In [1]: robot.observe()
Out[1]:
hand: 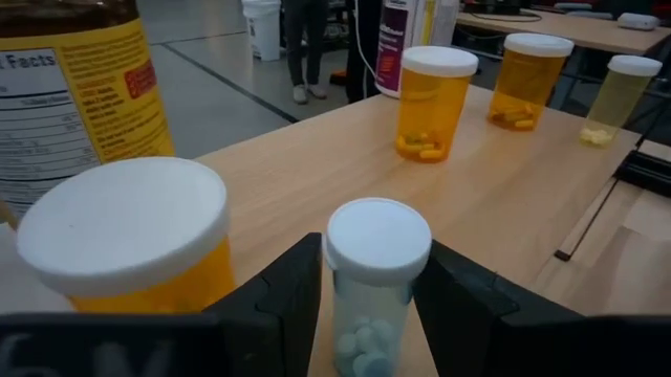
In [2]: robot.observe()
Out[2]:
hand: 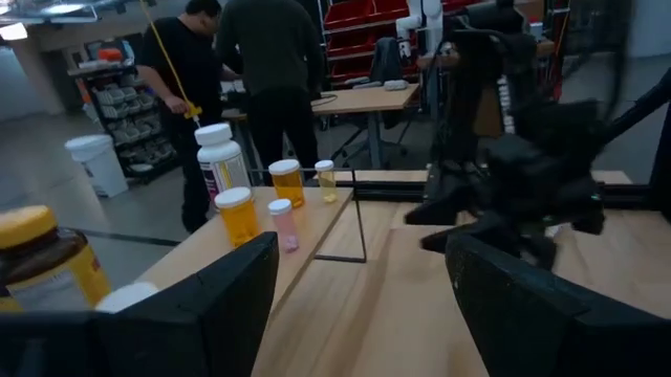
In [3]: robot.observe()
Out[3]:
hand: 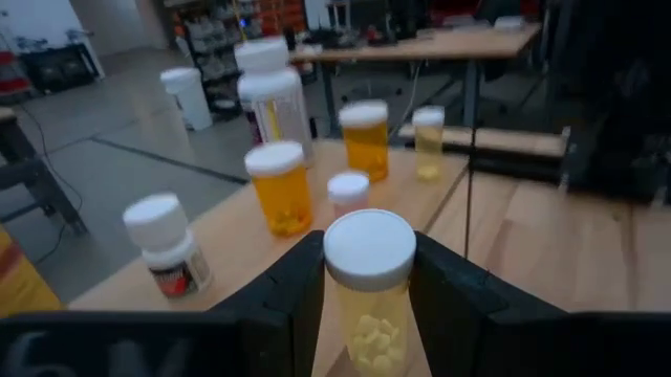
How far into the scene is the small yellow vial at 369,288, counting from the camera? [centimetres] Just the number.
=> 9.5
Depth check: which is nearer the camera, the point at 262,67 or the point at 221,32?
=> point at 262,67
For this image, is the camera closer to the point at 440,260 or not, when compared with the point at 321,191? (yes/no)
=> Yes
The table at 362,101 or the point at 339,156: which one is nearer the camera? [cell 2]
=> table at 362,101
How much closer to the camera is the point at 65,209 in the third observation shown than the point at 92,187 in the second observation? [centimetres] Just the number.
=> 133.7
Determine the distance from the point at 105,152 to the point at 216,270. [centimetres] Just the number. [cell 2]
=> 400.9
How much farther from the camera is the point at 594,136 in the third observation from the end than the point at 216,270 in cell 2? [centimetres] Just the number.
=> 18.1
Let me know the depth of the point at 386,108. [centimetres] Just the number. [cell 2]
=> 224.5
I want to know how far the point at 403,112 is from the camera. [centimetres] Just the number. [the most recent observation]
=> 309.4
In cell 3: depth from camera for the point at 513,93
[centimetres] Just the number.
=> 309.4
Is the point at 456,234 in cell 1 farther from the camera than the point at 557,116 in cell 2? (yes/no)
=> No
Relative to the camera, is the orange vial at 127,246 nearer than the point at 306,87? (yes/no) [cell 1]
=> Yes
